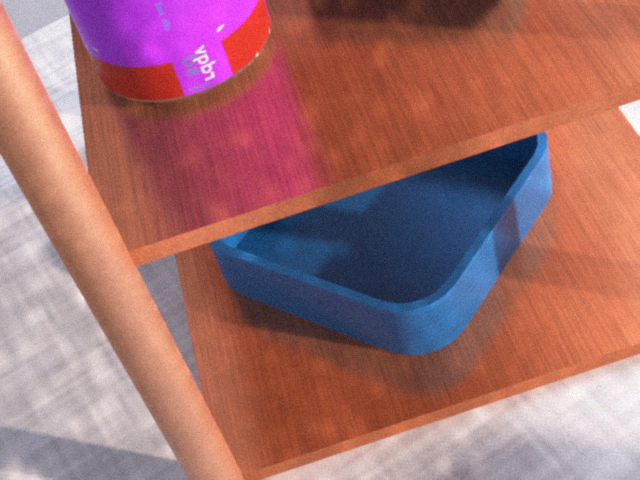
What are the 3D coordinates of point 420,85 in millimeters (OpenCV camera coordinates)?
(37, -57, 405)

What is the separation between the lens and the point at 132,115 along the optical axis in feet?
1.42

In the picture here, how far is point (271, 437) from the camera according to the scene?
49.1 centimetres

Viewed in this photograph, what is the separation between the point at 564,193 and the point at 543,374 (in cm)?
11.2

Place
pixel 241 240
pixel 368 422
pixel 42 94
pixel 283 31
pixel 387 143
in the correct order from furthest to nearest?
pixel 241 240 → pixel 368 422 → pixel 283 31 → pixel 387 143 → pixel 42 94

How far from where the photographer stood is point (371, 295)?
0.53 m

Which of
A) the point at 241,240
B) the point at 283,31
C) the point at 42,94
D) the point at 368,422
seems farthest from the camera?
the point at 241,240

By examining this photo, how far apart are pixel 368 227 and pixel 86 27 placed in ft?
0.66

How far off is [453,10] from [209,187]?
12.3cm

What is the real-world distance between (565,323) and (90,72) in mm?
237

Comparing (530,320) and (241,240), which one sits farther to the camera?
(241,240)

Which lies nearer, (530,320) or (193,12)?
(193,12)

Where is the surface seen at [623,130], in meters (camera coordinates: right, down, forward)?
(0.159, -0.057, 0.575)

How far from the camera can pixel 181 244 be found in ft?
1.25

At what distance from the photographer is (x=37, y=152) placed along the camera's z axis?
0.33 m

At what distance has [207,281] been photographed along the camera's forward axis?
567mm

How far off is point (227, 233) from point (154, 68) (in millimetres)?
76

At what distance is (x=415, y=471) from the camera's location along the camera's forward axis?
47.2 centimetres

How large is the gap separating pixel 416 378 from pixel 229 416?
3.45 inches

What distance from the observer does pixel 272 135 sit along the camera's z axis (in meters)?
0.40

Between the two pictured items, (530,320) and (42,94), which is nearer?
(42,94)

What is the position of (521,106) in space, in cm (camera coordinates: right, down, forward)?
(7.1, -4.7, 38.5)

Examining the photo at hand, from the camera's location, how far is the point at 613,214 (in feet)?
1.76
